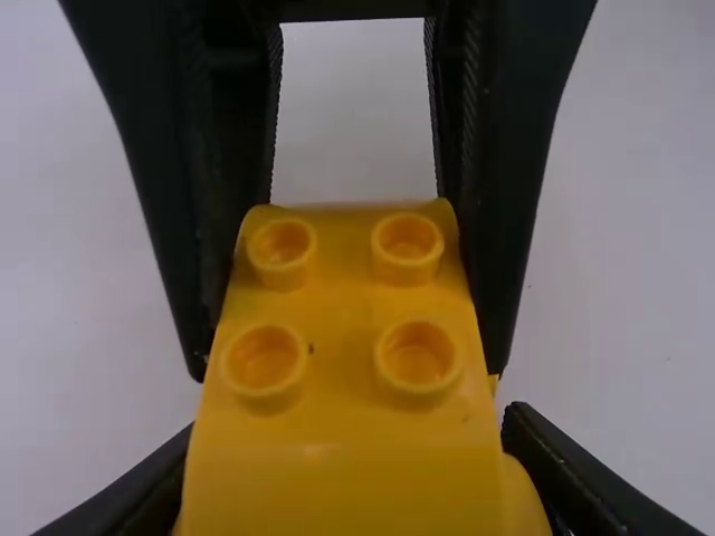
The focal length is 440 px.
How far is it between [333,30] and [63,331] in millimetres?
198

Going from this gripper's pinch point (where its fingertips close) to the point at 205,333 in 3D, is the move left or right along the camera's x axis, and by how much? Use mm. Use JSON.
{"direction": "left", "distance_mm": 22}

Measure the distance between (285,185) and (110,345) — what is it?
0.08 m

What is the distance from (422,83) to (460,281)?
0.542 ft

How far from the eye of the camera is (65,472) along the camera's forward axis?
0.325ft

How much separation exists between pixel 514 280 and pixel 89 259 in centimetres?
13.7

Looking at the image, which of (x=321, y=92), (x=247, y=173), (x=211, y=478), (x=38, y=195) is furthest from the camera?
(x=321, y=92)

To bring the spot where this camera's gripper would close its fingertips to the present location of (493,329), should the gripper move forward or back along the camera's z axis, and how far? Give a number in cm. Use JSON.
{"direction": "back", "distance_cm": 3.6}

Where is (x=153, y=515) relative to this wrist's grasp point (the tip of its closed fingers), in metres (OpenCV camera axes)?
(-0.028, -0.003, -0.039)

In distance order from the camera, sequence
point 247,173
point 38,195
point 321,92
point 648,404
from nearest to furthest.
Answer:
point 247,173 < point 648,404 < point 38,195 < point 321,92

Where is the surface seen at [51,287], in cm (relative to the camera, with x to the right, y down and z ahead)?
(-9.7, 0.5, 13.3)

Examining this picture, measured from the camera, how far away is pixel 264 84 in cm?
8.9

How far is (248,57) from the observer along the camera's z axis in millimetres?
86

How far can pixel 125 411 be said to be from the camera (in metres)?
0.11

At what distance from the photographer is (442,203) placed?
6.9cm

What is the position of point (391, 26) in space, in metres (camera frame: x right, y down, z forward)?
(0.013, -0.135, 0.237)

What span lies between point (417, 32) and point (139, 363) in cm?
20.9

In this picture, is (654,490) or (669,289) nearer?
(654,490)

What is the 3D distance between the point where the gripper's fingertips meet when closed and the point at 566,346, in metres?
0.06

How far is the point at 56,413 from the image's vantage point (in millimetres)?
108

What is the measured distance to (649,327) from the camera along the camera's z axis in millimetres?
116

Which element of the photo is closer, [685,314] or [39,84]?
[685,314]

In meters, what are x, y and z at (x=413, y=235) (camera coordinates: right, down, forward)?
(0.007, -0.005, 0.062)

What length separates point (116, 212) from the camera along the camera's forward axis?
15.3cm

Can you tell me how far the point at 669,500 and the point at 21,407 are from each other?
0.502 feet

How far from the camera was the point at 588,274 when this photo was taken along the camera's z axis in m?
0.13

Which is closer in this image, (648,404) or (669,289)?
(648,404)
